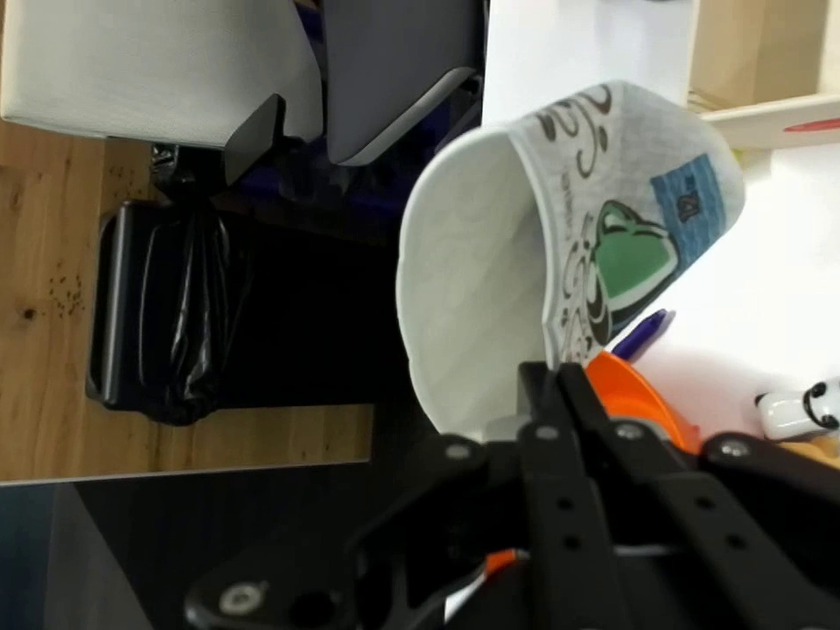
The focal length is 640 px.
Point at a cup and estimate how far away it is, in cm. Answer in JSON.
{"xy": [577, 199], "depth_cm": 15.6}
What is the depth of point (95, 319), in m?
1.46
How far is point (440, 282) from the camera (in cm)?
18.3
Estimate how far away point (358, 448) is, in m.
1.97
